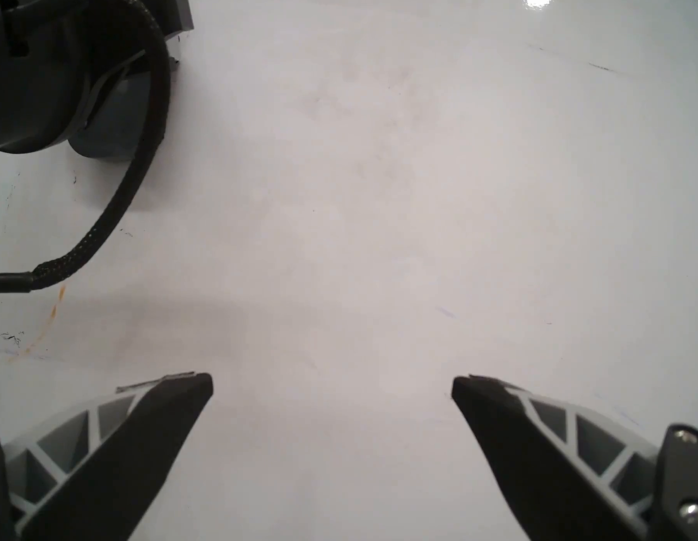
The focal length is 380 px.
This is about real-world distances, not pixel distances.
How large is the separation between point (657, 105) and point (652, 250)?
0.095 metres

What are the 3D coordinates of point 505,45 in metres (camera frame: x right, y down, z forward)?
(0.095, -0.135, 0.214)

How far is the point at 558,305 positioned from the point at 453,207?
0.281ft

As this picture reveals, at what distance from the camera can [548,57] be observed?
21.4cm

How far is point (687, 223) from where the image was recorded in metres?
0.216

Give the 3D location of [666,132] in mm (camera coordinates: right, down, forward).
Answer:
(204, -89, 214)

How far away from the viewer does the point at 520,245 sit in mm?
217

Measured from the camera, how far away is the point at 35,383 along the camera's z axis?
220 mm

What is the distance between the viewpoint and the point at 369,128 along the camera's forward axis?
21.6cm

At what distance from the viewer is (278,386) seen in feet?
0.722

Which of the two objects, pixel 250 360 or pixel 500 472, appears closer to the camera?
pixel 500 472

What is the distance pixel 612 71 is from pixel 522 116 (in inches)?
2.87

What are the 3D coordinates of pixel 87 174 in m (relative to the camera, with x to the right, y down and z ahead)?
(-0.164, -0.062, 0.217)

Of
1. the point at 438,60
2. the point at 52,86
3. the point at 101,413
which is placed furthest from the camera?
the point at 438,60

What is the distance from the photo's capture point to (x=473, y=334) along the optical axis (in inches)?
8.61

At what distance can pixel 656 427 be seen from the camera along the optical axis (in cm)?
21.8

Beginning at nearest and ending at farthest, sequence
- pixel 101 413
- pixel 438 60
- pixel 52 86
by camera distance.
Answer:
pixel 101 413 → pixel 52 86 → pixel 438 60

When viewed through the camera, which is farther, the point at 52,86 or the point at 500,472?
the point at 52,86

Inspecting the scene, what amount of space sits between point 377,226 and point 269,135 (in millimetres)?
82

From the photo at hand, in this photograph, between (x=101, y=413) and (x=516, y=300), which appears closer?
(x=101, y=413)

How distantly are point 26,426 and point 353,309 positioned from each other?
9.67 inches

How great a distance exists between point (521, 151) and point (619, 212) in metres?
0.072

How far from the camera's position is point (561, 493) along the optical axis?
0.067 m
